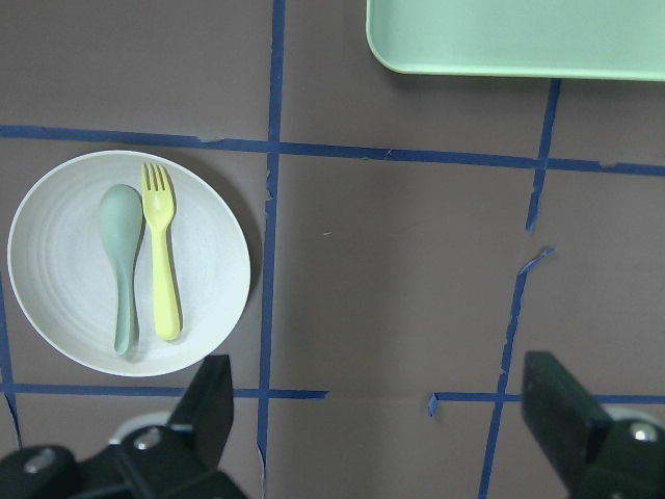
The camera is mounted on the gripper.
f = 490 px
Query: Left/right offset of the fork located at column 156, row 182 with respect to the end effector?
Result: Left by 17.2cm
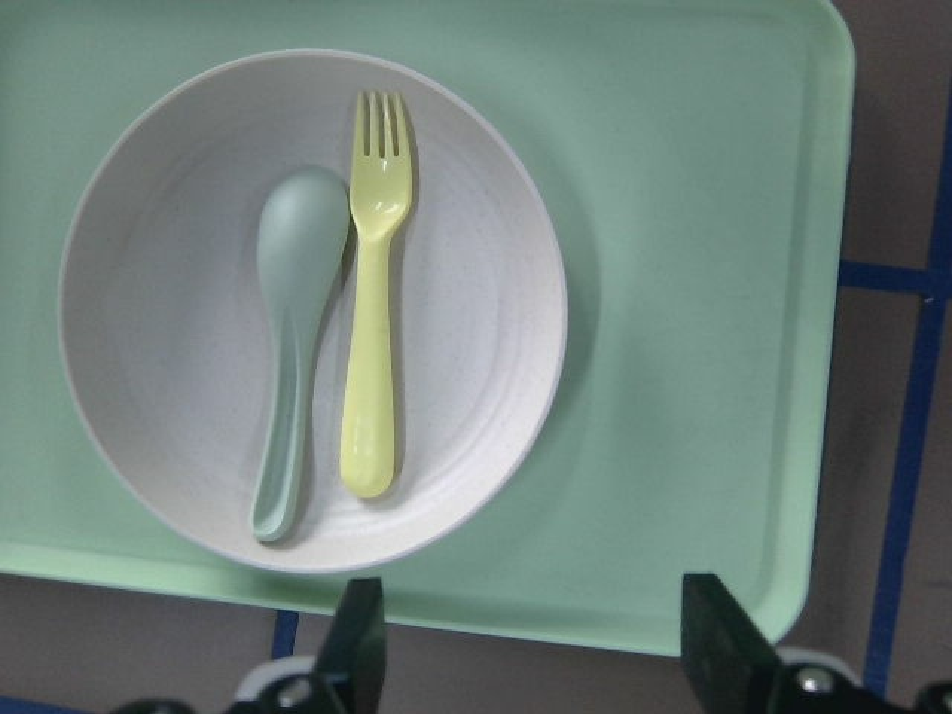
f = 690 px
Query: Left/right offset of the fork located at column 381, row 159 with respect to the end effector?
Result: Left by 5.2cm
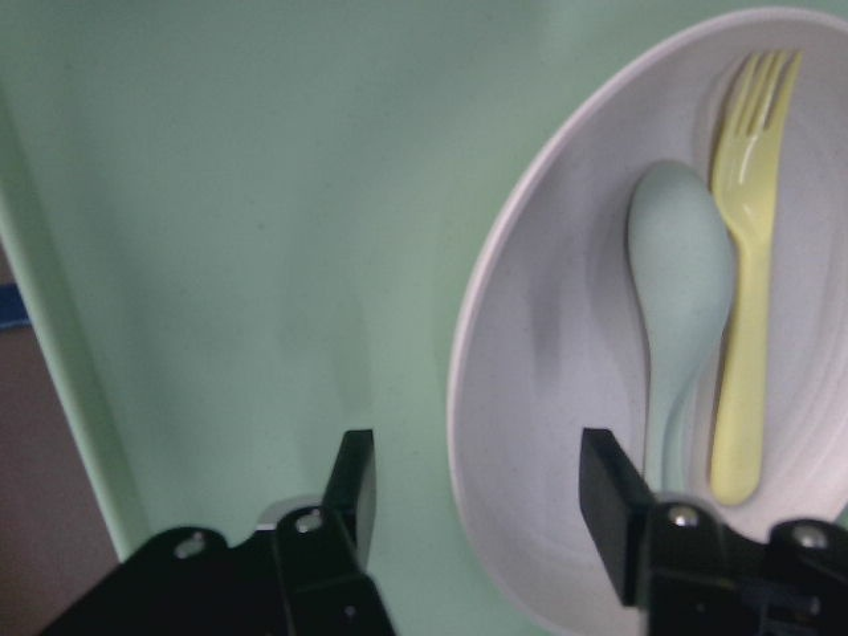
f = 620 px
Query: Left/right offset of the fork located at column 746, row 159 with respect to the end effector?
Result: Right by 8.6cm
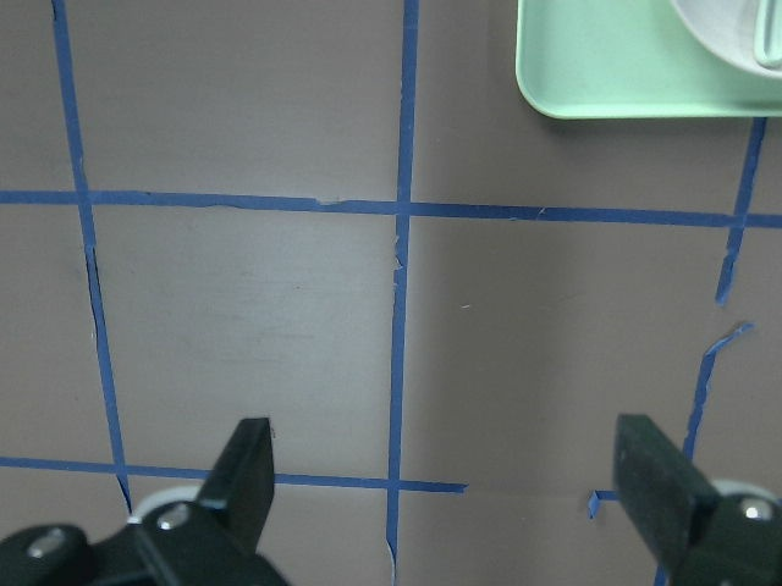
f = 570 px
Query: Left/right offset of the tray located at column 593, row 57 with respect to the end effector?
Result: Right by 10.9cm
